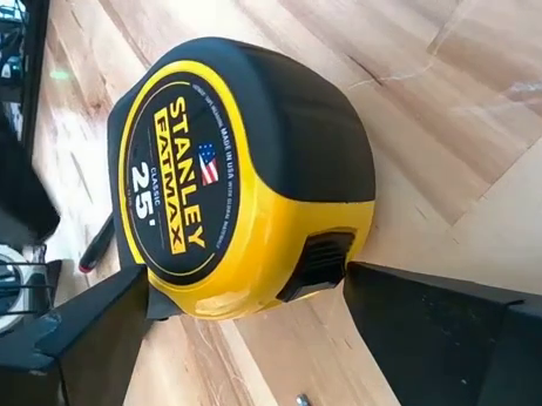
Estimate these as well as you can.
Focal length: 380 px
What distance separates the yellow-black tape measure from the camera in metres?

Looks like 0.088 metres.

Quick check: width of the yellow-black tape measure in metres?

Around 0.084 metres across.

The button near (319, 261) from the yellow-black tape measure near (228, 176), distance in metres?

roughly 0.031 metres

